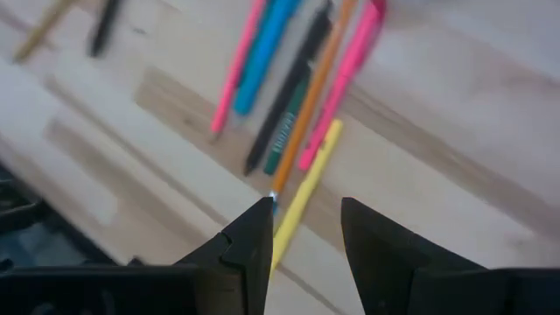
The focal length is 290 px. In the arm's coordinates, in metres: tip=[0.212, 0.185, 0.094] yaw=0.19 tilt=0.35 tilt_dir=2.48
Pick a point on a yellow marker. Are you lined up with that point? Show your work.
Yellow marker: at (304, 196)
Going straight down, the gripper lands at: (329, 169)
Offset right in the picture ≈ -0.019 m
Offset up in the picture ≈ -0.021 m
Picture right, in the arm's axes = (cos(yaw), sin(yaw)) = (cos(0.19), sin(0.19)) = (0.982, 0.189)
Picture up, in the arm's axes = (-sin(yaw), cos(yaw)) = (-0.189, 0.982)
Move = offset right · picture right + offset up · picture up = -0.019 · (0.982, 0.189) + (-0.021) · (-0.189, 0.982) = (-0.015, -0.024) m
Goal = tip + move = (0.212, 0.185) + (-0.015, -0.024) = (0.197, 0.161) m
Distance to move = √((-0.015)² + (-0.024)²) = 0.028 m
Lined up (within 0.02 m)? 0.028 ≥ 0.02, so no
